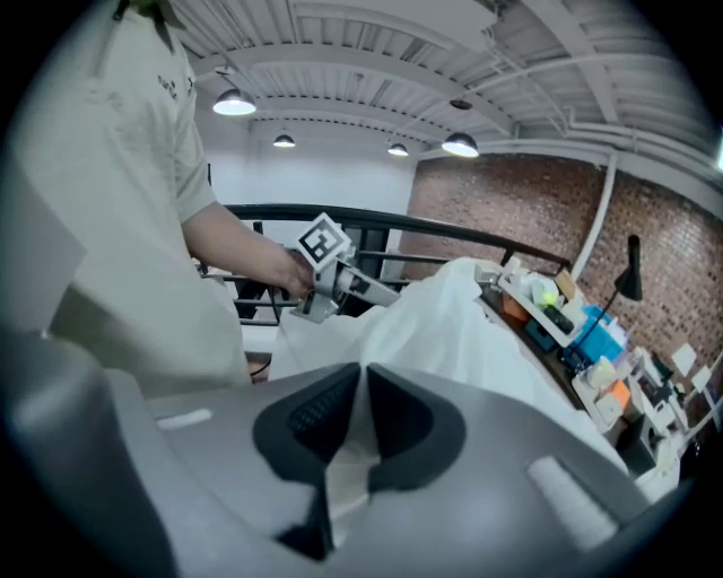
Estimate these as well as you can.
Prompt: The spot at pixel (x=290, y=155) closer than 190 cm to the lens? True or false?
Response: False

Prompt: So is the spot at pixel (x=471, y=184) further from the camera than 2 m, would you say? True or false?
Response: True

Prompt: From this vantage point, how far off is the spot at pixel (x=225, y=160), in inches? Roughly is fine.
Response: 148

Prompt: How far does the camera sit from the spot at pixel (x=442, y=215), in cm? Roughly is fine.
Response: 412

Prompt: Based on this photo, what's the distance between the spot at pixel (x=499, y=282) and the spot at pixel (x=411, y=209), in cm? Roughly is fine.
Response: 582

